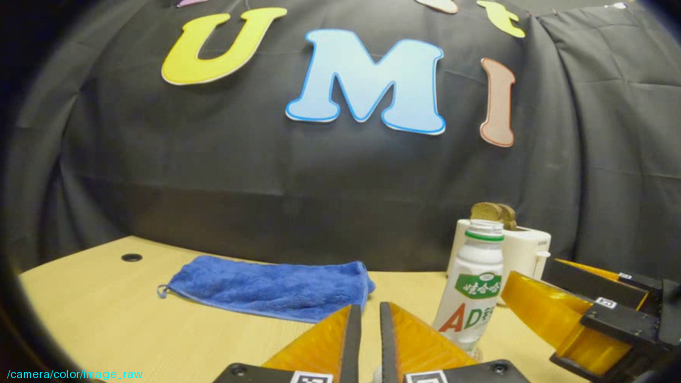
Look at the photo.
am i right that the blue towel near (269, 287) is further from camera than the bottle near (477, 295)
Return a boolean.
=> true
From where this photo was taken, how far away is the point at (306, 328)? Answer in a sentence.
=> The camera is 322 millimetres from the point at (306, 328).
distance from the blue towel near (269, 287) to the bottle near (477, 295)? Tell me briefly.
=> Around 337 millimetres, point to point.
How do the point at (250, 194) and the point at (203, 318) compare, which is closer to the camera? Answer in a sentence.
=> The point at (203, 318) sits closer.
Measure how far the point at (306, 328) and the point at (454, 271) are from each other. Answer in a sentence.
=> I'd say 255 millimetres.
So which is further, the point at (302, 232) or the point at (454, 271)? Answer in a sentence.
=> The point at (302, 232) is deeper.
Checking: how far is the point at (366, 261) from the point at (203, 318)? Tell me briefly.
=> roughly 413 millimetres
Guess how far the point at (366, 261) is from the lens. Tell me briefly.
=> Estimated at 587 millimetres.
